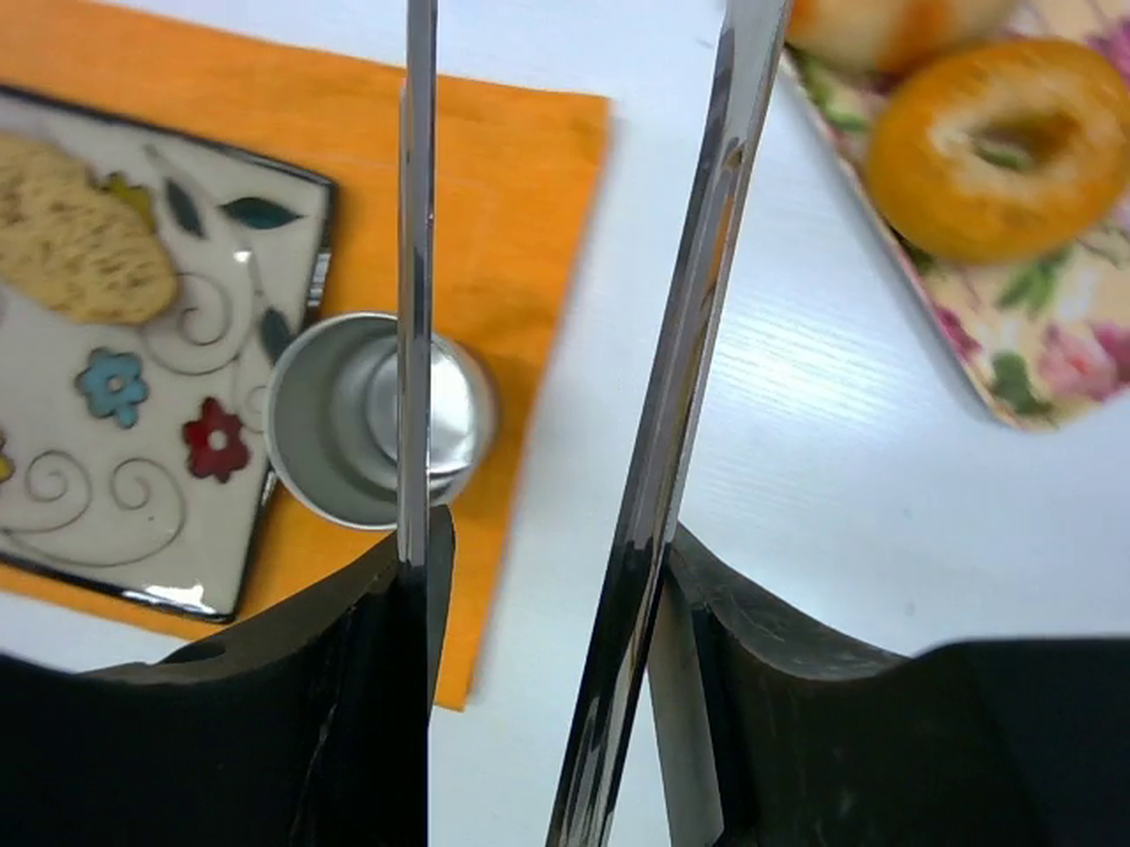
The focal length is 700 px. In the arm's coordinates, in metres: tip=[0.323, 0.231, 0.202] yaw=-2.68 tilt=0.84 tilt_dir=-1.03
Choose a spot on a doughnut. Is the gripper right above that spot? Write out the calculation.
Doughnut: at (998, 142)
Spot straight below the gripper: (594, 456)
Gap right in the picture ≈ 0.156 m
Gap up in the picture ≈ 0.121 m
Picture right, in the arm's axes = (cos(yaw), sin(yaw)) = (cos(-2.68), sin(-2.68)) = (-0.895, -0.445)
Picture up, in the arm's axes = (-sin(yaw), cos(yaw)) = (0.445, -0.895)
Move = gap right × picture right + gap up × picture up = 0.156 × (-0.895, -0.445) + 0.121 × (0.445, -0.895) = (-0.086, -0.178) m
New position = tip + move = (0.323, 0.231) + (-0.086, -0.178) = (0.237, 0.053) m
Distance to move = √((-0.086)² + (-0.178)²) = 0.198 m
Lined up (within 0.02 m)? 0.198 ≥ 0.02, so no
